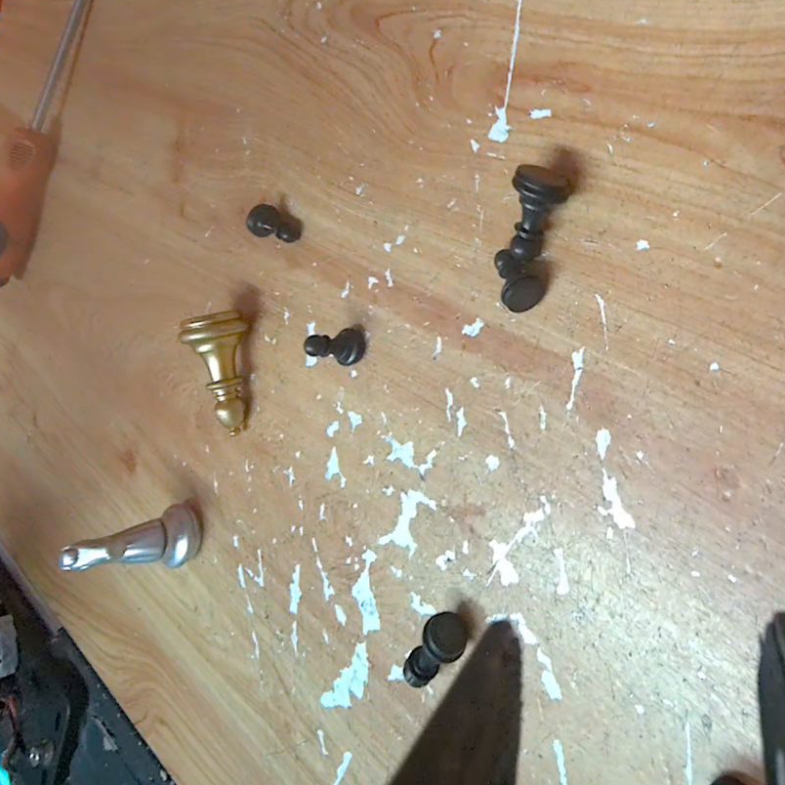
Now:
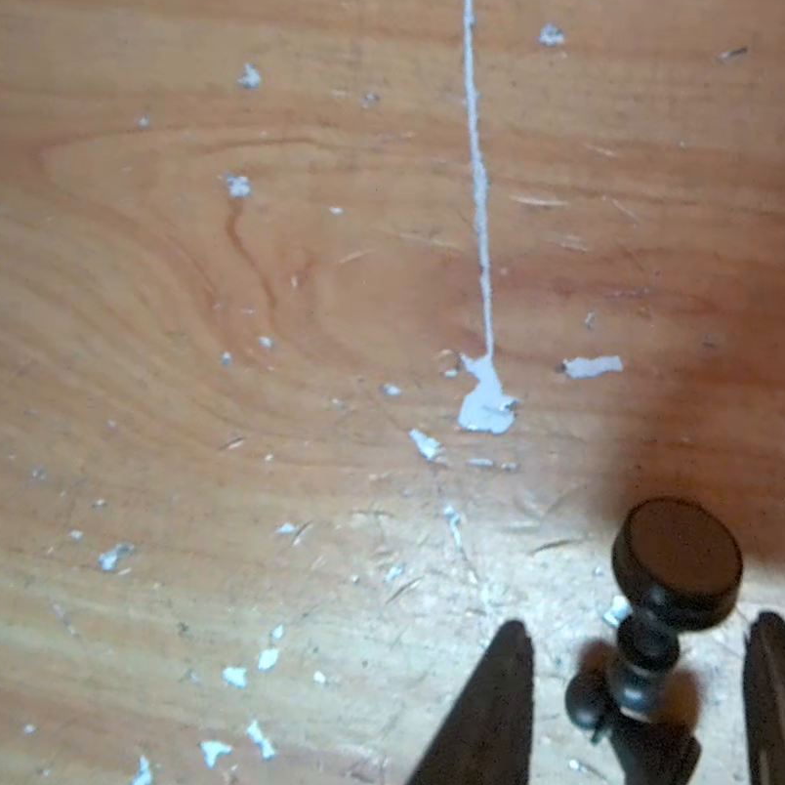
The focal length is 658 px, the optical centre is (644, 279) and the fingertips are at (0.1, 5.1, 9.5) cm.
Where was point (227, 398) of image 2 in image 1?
[413, 122]
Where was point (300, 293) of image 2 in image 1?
[447, 78]
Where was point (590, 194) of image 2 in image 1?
[553, 38]
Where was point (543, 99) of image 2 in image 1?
out of view
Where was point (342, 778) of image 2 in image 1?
[412, 300]
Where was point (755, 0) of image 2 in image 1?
out of view
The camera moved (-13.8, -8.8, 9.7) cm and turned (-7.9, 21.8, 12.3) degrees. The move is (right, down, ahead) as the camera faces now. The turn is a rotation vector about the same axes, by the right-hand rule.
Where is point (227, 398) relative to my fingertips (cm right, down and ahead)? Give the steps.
Same point in image 1: (413, 122)
Lens distortion: small, but non-square pixels can throw off triangulation
Depth ≈ 12.5 cm
Right of the camera ≈ -7.9 cm
Down from the camera ≈ 2.1 cm
Offset = (right, down, depth) − fingertips = (-7.9, 2.1, 12.5) − (0.1, 5.1, 9.5) = (-8.0, -3.0, 3.0) cm
Between the fingers? no
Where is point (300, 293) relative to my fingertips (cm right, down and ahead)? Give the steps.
Same point in image 1: (447, 78)
Lens distortion: small, but non-square pixels can throw off triangulation
Depth ≈ 12.1 cm
Right of the camera = (x − centre x) × depth ÷ focal length = (300 − 644) × 12.1 ÷ 658 = -6.3 cm
Down from the camera = (y − centre y) × depth ÷ focal length = (293 − 279) × 12.1 ÷ 658 = 0.3 cm
Offset = (right, down, depth) − fingertips = (-6.3, 0.3, 12.1) − (0.1, 5.1, 9.5) = (-6.4, -4.8, 2.6) cm
Between the fingers? no
